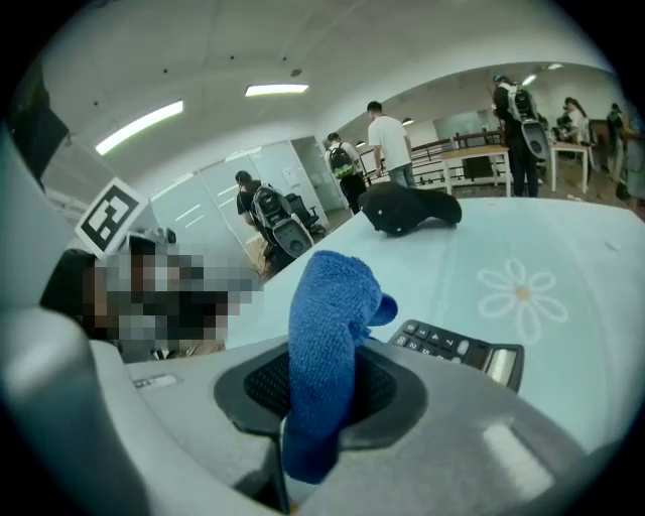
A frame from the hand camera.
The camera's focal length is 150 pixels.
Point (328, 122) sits 3.03 m from the camera.
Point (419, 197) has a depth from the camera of 0.28 m.
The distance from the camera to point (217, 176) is 2.25 m.
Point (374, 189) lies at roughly 0.34 m from the camera.
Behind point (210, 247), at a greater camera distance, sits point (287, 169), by 0.67 m.
